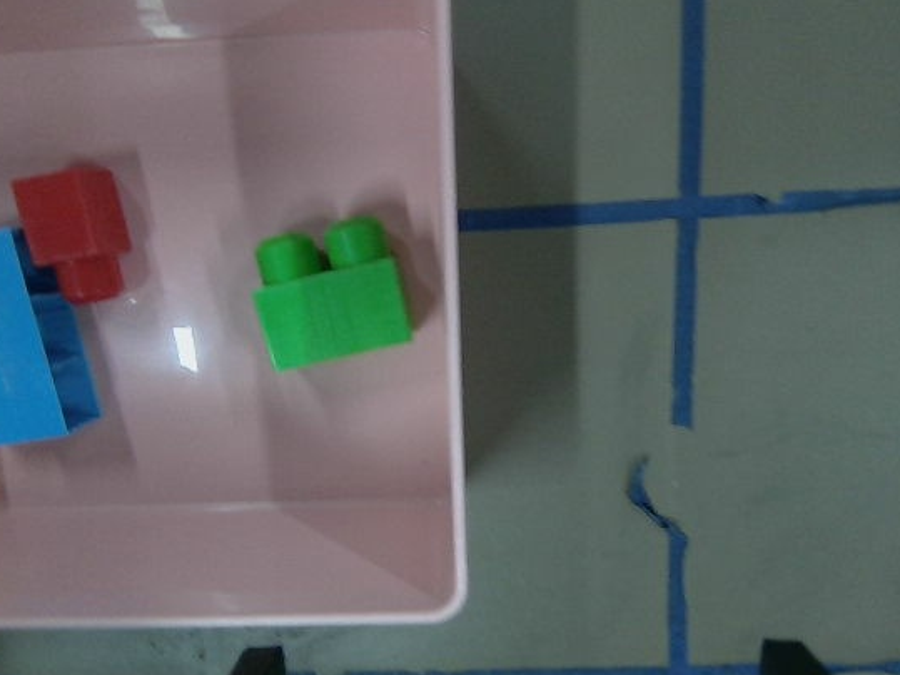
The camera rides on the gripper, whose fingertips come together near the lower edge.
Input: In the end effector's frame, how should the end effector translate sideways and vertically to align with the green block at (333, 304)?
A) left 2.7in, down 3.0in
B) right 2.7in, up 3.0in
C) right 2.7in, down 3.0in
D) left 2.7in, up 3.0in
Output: D
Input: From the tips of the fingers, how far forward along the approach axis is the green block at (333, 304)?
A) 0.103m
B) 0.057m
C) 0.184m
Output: C
